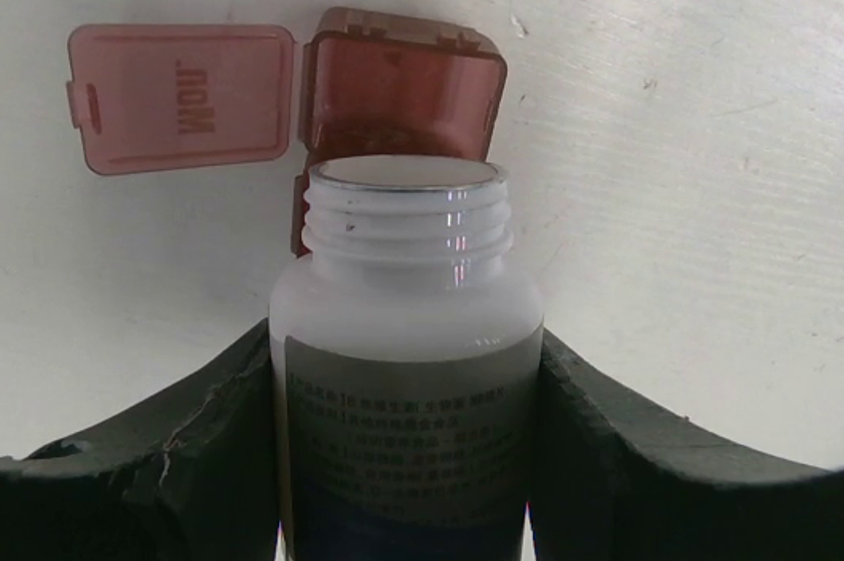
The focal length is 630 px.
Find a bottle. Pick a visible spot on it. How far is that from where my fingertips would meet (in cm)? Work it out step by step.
Where the fingertips would meet: at (406, 329), depth ≈ 14.9 cm
Bottle: at (407, 327), depth ≈ 9.7 cm
Forward = object depth - fingertip depth = 9.7 - 14.9 = -5.2 cm
Right of the fingertips ≈ 0.0 cm
Down from the fingertips ≈ -0.7 cm
Total distance = sqrt(forward^2 + right^2 + down^2) = sqrt((-5.2)^2 + 0.0^2 + (-0.7)^2) = 5.2 cm
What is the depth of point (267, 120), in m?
0.12
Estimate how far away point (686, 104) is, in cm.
14.9
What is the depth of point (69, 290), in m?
0.18
